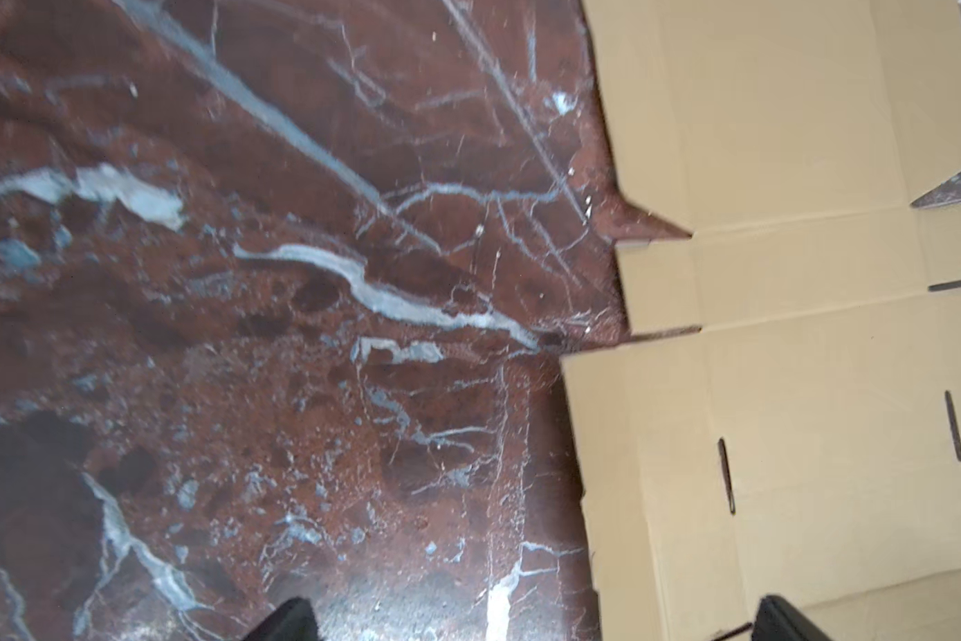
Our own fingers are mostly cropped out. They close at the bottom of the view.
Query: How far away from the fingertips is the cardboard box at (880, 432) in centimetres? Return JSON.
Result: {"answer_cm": 27.0}
